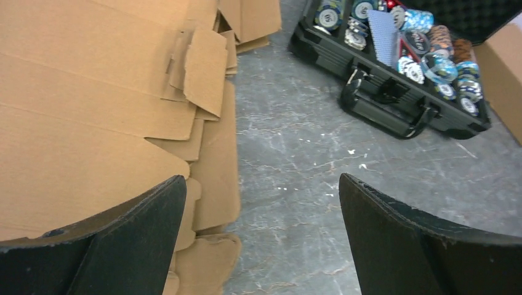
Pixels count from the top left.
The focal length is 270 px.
Straight-line distance, gripper fingertips to the black case at 381,92?

About 0.311 m from the black case at 381,92.

how far sideways is the cardboard at 214,170 from the tool tip

Should be 0.047 m to the left.

Would you need to slide right to line up with the poker chip at 444,89? Return a boolean.

True

What forward distance along the gripper's axis separates the fingertips from the cardboard at 214,170?

The cardboard at 214,170 is 0.067 m ahead.

Find the distance between the poker chip at 444,89 and the camera.

Its depth is about 0.402 m.

